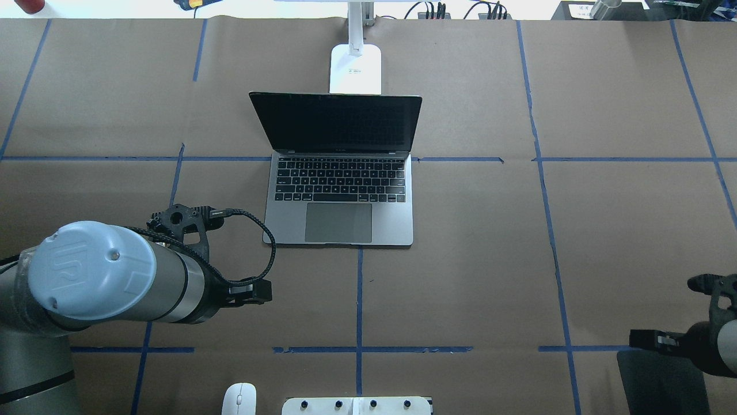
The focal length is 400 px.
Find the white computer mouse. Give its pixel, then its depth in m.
(239, 397), 0.705 m
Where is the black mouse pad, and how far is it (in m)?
(653, 385), 0.738 m
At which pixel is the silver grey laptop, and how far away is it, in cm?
(341, 170), 87.7 cm
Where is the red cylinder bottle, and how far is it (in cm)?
(31, 7), 115.5 cm
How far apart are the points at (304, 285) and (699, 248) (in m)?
0.814
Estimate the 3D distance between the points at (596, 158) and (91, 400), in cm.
111.4
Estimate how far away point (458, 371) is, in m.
0.743
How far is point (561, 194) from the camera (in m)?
0.870
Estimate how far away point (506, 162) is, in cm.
89.6
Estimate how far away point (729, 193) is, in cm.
87.5
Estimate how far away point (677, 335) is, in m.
0.601
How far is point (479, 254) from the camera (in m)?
0.824
